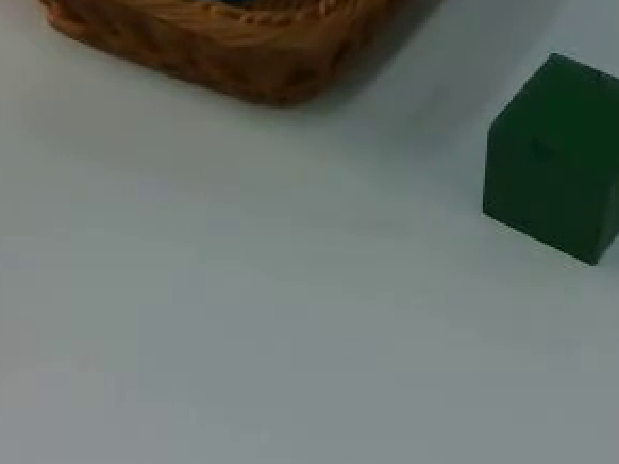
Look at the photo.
what depth is the green cube at (573, 158) at
Tell me briefly.
Answer:
Depth: 467 mm.
Please tell me whether pixel (575, 152) or pixel (260, 152) is farther from the camera. Answer in a sentence.
Answer:
Pixel (260, 152) is further away.
the depth at the basket at (213, 20)? Tell me briefly.
Answer:
Maybe 500 mm.
From this vantage point, how far off is pixel (492, 41)? Answer in a sentence.
Answer:
It's about 582 mm away.
Tell me how far into the scene pixel (166, 30) sits, measured from the camera. Tell me briefly.
Answer:
Roughly 529 mm.
